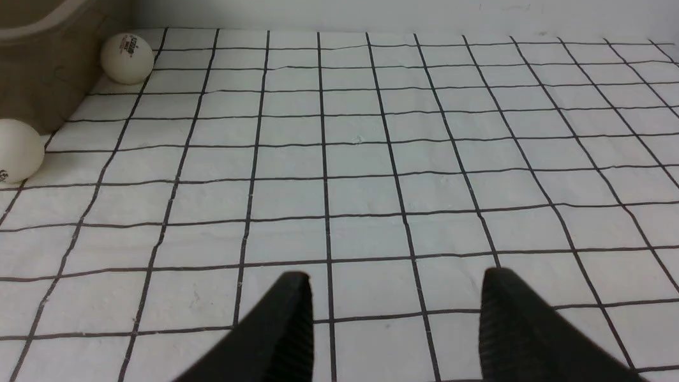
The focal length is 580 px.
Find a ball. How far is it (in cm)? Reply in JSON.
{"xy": [5, 143], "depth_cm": 35.6}
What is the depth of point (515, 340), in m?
0.093
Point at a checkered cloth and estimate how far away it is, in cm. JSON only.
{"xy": [382, 162], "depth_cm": 40.9}
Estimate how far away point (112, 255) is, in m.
0.327
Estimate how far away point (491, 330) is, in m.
0.108
